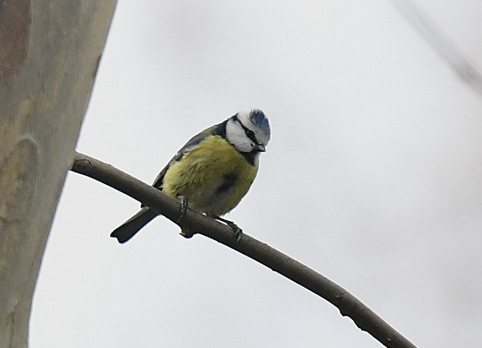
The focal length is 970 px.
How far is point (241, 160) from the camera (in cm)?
52.4
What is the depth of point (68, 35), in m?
0.32
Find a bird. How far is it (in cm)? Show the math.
Position in the image: (210, 171)
Edge pixels: (119, 242), (268, 123)
Span in the image = √((268 - 119)² + (242 - 123)²) = 191 px
True span ≈ 10.3 cm
Depth = focal length × true span / span in the image = 970 × 10.3 / 191 = 52.3 cm
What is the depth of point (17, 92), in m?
0.31
